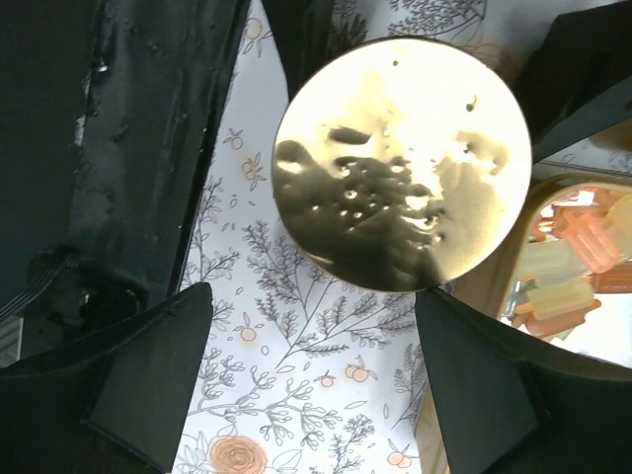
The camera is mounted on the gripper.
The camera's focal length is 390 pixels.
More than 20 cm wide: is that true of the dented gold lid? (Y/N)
N
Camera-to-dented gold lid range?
around 11.9 cm
